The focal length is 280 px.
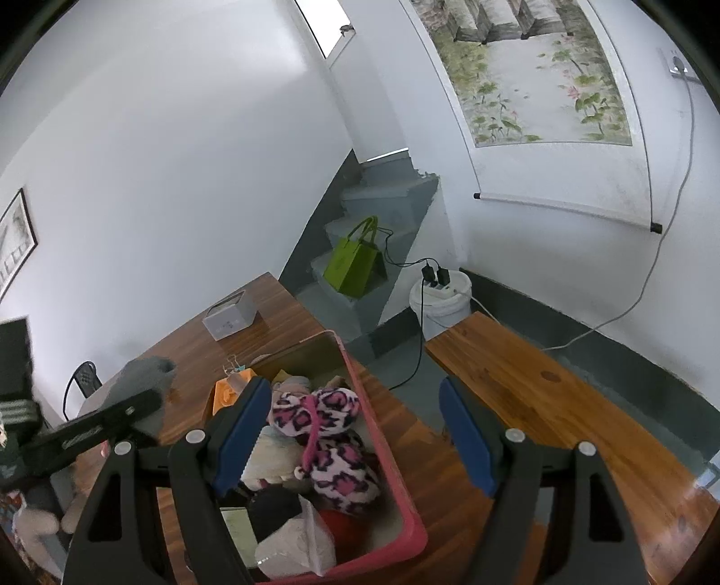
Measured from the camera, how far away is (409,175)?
1.482 metres

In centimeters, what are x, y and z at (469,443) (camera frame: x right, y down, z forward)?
(3.7, 4.4, 7.7)

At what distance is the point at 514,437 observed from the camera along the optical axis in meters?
0.068

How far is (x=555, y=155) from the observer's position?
592 millimetres

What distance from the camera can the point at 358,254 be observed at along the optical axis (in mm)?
1242

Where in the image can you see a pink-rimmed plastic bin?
(383, 445)

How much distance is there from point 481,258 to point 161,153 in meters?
2.164

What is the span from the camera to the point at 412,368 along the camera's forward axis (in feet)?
4.398

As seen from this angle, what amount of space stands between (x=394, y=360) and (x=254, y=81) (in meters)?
2.158

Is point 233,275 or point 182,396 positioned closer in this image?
point 182,396

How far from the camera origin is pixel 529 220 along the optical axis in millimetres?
850

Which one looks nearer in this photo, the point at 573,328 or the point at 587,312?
the point at 587,312

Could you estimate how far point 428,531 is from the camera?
0.146m

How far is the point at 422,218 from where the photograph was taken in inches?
51.14

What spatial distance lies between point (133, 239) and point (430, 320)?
205.0 cm

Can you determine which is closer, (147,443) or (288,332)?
(147,443)

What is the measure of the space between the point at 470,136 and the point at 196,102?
1827 mm

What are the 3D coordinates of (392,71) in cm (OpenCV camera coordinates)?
(18.6, -115.4, 97.7)
